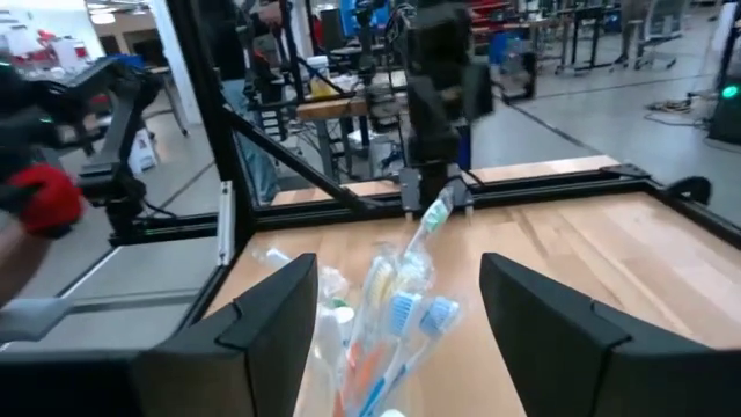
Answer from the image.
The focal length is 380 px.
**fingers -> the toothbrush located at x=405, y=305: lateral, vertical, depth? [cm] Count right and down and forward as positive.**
[1.1, 7.8, 9.2]

